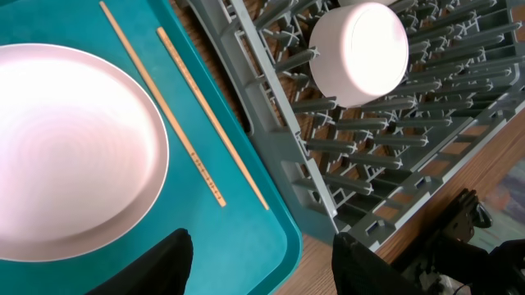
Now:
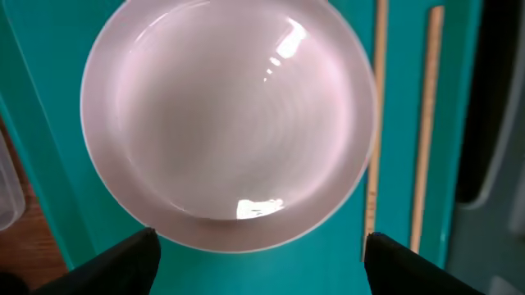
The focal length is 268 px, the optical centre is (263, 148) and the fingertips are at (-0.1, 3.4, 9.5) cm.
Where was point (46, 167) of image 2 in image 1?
out of view
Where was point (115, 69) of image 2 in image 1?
out of view
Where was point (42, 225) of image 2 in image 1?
out of view
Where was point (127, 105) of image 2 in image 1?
out of view
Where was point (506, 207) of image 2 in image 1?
[258, 122]
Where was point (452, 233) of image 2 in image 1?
[259, 153]
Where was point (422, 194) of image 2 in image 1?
[225, 138]
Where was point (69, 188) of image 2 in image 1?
out of view
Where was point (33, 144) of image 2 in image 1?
out of view
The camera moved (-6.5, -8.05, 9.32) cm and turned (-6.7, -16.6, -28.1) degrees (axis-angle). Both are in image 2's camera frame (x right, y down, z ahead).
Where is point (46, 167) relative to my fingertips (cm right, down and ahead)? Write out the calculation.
Match in image 1: out of view, so can't triangulate
Depth ≈ 18.5 cm
Right of the camera ≈ -15.2 cm
Down from the camera ≈ 1.4 cm
Offset = (right, down, depth) − fingertips = (-15.2, 1.4, 18.5) − (-0.1, 3.4, 9.5) = (-15.1, -2.0, 9.0) cm
Would the fingertips close on that exact spot? no
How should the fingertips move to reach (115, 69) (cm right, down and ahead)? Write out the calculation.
Match in image 1: out of view, so can't triangulate
Depth ≈ 16.4 cm
Right of the camera ≈ -9.2 cm
Down from the camera ≈ -4.9 cm
Offset = (right, down, depth) − fingertips = (-9.2, -4.9, 16.4) − (-0.1, 3.4, 9.5) = (-9.1, -8.3, 6.9) cm
Would the fingertips close on that exact spot? no
